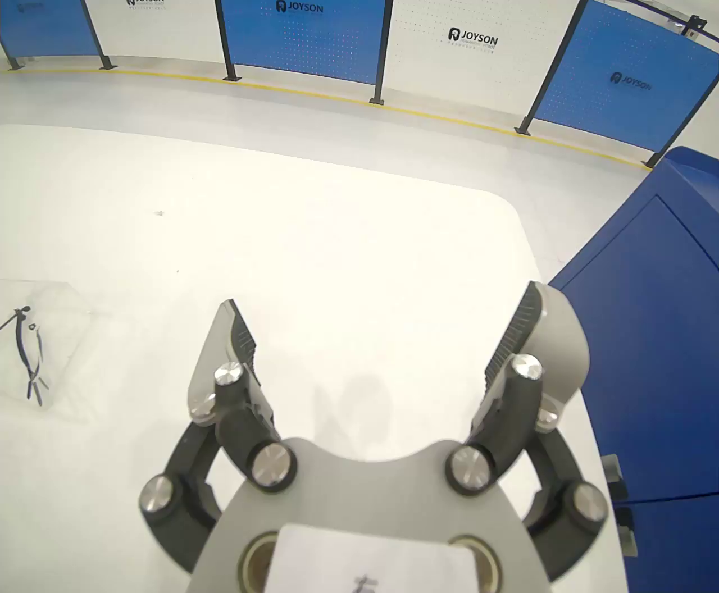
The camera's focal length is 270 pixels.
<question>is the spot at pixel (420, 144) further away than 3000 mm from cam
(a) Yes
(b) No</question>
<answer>b</answer>
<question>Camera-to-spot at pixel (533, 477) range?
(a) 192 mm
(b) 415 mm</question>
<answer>a</answer>
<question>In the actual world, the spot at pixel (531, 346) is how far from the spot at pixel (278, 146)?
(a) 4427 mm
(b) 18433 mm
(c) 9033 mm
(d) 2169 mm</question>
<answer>d</answer>
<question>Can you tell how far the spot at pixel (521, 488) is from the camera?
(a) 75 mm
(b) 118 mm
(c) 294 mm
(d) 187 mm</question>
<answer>d</answer>
